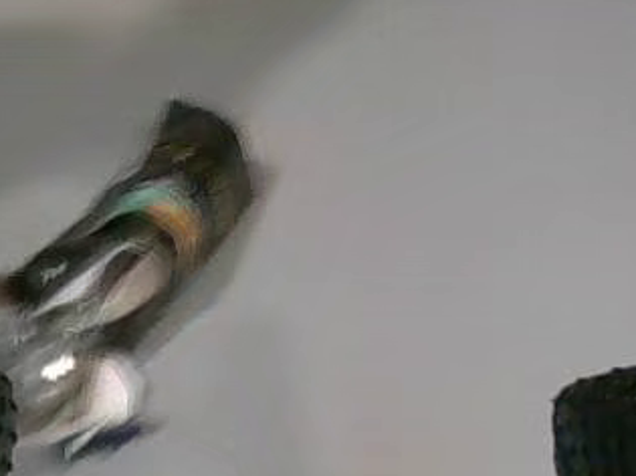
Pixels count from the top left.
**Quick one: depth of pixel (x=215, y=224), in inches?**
Looks like 9.4 in.

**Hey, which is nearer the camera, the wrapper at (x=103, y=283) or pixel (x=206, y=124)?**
The wrapper at (x=103, y=283).

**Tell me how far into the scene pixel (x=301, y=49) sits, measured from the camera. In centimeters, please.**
About 33.6 cm.

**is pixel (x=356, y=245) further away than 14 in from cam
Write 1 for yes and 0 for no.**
0

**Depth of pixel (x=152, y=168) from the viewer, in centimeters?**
23.4 cm, roughly.

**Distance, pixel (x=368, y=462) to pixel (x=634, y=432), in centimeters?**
11.3 cm

